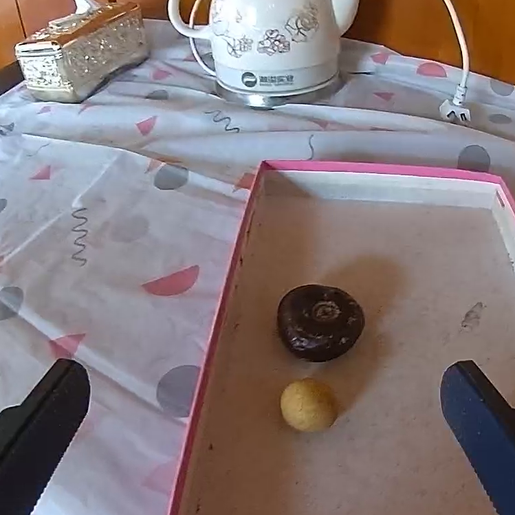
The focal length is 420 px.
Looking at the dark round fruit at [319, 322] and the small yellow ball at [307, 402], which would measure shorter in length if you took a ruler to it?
The small yellow ball.
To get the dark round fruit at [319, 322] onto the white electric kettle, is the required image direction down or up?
Up.
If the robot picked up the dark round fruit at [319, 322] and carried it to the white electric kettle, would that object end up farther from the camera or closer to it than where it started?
Farther.
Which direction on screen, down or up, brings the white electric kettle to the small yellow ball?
Down.
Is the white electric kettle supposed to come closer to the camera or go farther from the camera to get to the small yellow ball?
Closer.
